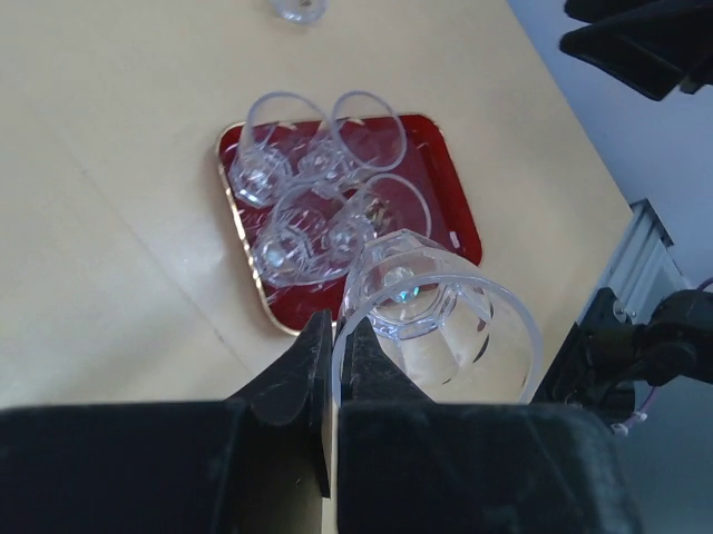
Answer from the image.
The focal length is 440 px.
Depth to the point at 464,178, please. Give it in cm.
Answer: about 47.4cm
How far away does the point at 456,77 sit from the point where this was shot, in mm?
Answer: about 507mm
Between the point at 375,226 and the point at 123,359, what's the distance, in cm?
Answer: about 22.1cm
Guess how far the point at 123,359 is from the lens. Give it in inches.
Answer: about 10.5in
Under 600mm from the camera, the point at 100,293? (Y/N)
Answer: Y
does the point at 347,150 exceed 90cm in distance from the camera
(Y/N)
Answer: N
